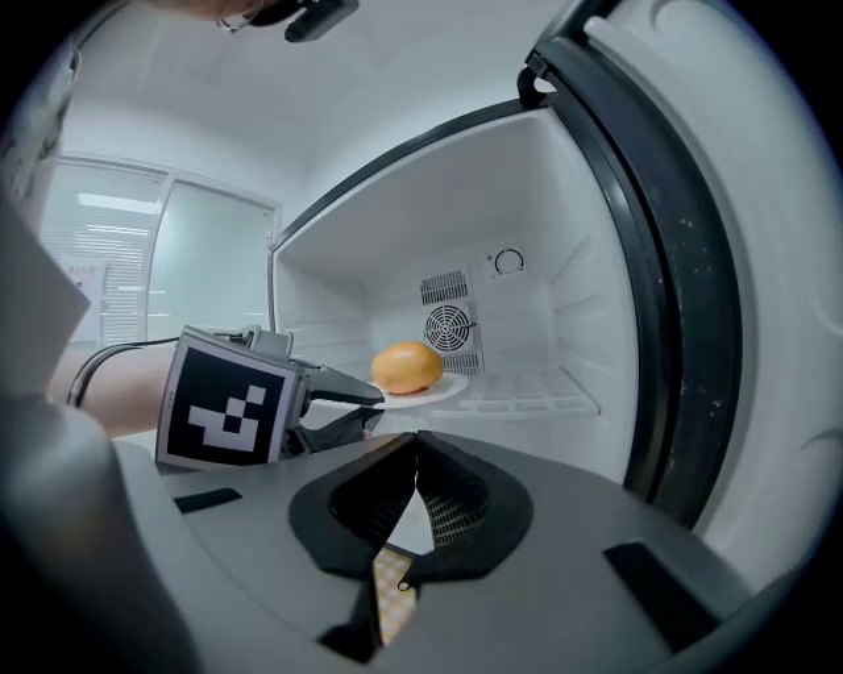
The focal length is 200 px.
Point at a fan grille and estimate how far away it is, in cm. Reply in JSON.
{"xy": [448, 327], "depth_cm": 36.6}
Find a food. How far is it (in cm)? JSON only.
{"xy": [406, 366], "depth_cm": 23.5}
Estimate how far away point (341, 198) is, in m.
0.188
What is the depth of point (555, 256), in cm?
20.4
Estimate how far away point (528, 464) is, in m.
0.065
